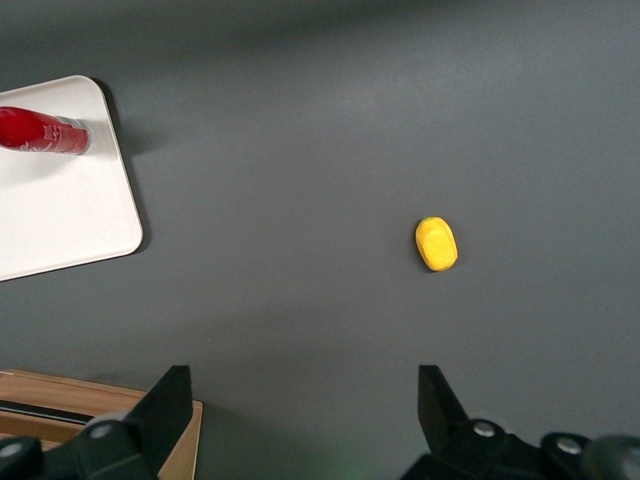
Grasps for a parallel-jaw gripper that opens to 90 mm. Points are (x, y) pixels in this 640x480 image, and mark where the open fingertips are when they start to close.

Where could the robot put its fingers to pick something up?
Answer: [[410, 249], [456, 234]]

